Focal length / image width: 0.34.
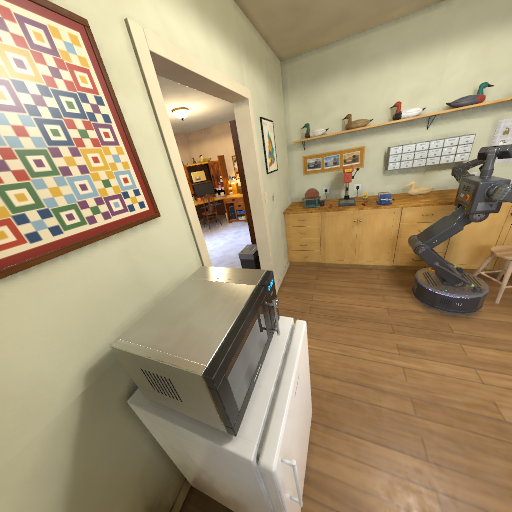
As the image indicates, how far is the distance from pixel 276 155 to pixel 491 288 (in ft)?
8.896

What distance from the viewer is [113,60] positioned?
692 mm

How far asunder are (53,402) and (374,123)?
3418 millimetres

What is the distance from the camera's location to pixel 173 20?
927 mm

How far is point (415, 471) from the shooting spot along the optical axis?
1.027 meters

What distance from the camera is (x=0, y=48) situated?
1.496 feet

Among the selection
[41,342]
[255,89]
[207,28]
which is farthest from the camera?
[255,89]

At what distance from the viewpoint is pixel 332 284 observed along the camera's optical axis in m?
2.532

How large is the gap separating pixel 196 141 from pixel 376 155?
518.5 cm

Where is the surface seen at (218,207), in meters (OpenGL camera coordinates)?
(-1.271, 1.643, -6.672)

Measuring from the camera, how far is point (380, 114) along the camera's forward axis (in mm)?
2350

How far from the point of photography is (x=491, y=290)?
2027mm

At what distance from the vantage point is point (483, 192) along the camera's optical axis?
56.64 inches

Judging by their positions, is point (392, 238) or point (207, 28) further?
point (392, 238)

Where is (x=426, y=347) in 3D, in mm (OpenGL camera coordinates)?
(1389, -745, -1604)

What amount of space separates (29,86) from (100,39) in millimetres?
332

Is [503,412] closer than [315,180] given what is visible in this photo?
Yes

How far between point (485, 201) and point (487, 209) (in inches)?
2.61

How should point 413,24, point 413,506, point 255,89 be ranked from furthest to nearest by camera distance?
point 413,24 → point 255,89 → point 413,506

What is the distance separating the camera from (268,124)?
2.093m

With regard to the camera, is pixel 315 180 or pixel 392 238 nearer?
pixel 392 238

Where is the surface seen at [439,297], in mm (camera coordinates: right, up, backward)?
(1683, -381, -1806)

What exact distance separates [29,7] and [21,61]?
0.146 meters
